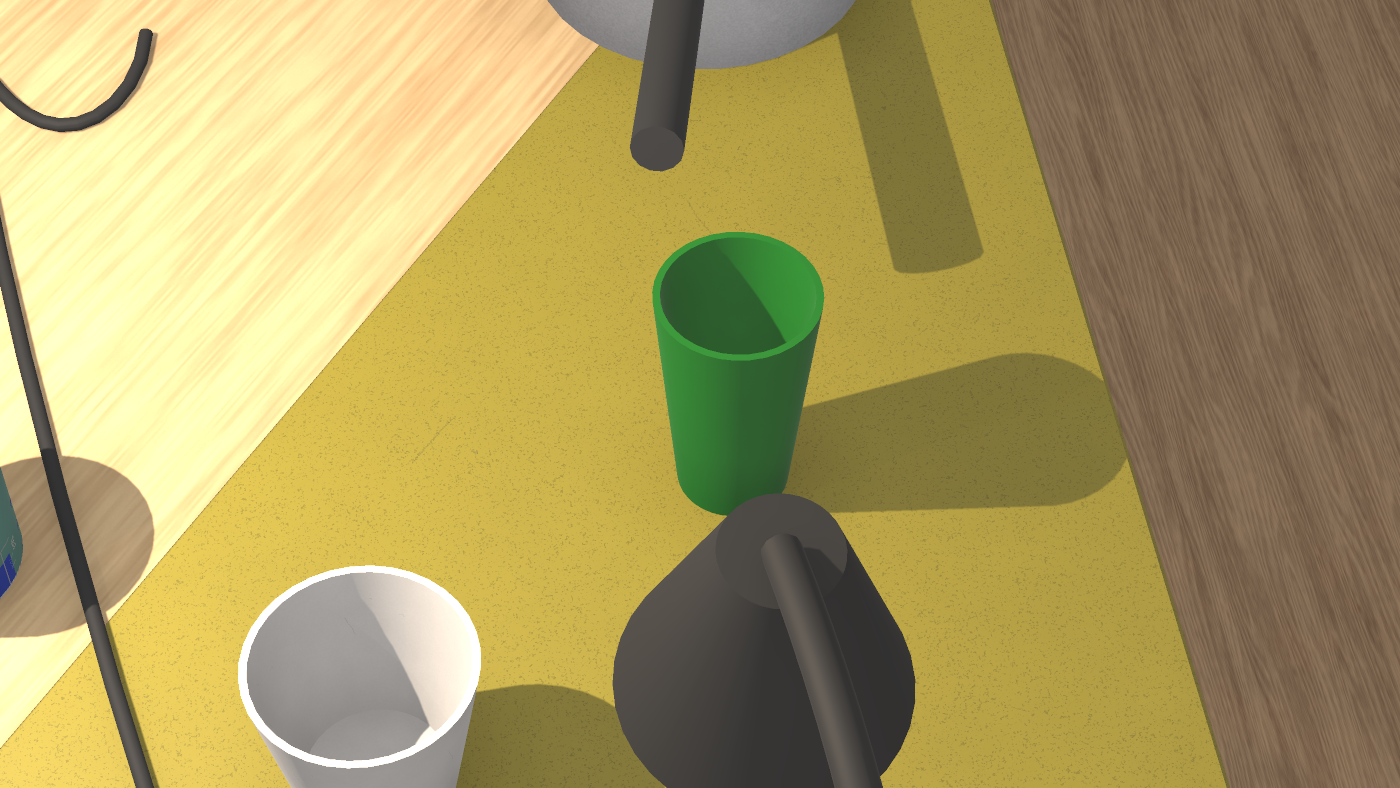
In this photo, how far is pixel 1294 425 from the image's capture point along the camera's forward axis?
7.628 ft

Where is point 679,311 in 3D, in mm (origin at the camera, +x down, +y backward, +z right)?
(-33, -1061, -8)

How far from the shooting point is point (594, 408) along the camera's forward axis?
1136 millimetres

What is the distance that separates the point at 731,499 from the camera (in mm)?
1090

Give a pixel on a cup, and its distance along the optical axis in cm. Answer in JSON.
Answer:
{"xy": [363, 680], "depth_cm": 102.3}

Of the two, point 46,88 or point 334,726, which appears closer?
point 334,726

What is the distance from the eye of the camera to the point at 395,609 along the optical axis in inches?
39.28

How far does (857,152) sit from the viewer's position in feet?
4.05

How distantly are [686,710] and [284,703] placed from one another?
0.22 metres

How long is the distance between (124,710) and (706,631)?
0.31m

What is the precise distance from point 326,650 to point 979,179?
0.40 meters

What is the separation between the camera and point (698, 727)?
2.751 ft

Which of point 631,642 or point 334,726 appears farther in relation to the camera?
point 334,726

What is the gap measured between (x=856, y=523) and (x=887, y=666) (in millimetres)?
251

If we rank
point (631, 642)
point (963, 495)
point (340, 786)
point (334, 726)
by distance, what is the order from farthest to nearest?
1. point (963, 495)
2. point (334, 726)
3. point (340, 786)
4. point (631, 642)

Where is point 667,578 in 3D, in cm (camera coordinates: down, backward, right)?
(6.0, -86.1, -1.0)

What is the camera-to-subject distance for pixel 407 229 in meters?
1.20

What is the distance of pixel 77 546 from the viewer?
1079mm
